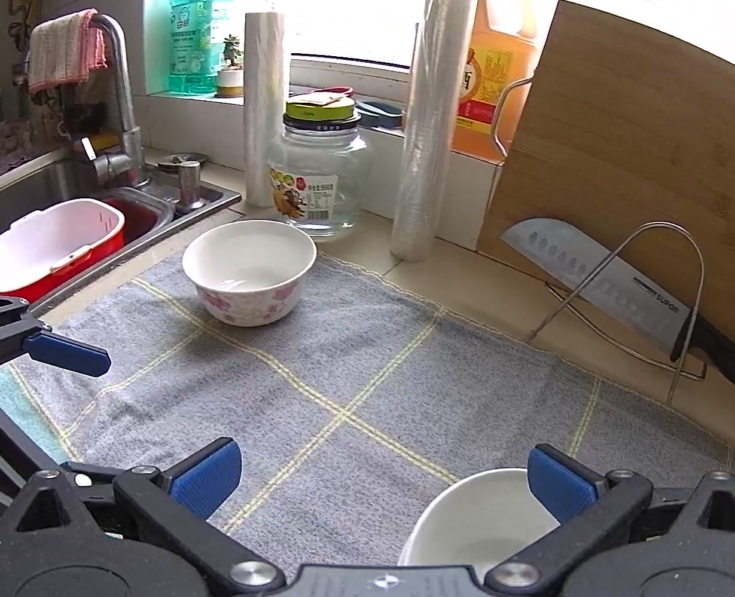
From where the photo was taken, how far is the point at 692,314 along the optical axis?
0.280 meters

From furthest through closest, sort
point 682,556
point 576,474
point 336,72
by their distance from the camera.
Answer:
1. point 336,72
2. point 576,474
3. point 682,556

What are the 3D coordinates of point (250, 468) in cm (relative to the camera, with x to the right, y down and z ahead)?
(-7.6, 10.7, 26.3)

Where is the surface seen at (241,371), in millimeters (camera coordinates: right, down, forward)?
(-95, 53, 321)

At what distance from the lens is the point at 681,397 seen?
1.088ft

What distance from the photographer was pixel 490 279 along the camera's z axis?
18.09 inches

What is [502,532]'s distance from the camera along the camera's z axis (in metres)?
0.196

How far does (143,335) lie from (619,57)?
0.472 m

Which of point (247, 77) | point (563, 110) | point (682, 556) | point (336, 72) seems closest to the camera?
point (682, 556)

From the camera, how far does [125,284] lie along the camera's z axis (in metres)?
0.409

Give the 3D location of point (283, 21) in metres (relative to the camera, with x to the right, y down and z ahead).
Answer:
(-0.097, -0.317, 0.429)

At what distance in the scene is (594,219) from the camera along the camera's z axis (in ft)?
1.090

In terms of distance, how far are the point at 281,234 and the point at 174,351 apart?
0.467 ft

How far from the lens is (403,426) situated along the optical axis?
0.978 ft

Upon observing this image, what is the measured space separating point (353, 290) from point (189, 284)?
16.1 centimetres

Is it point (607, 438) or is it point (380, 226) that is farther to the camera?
point (380, 226)

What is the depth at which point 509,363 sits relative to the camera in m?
0.356

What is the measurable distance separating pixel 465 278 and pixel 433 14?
266 mm

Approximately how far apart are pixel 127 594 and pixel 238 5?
32.91 inches

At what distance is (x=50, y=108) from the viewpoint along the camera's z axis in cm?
78.5

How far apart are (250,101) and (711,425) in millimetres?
596

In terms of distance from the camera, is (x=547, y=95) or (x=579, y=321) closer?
(x=547, y=95)
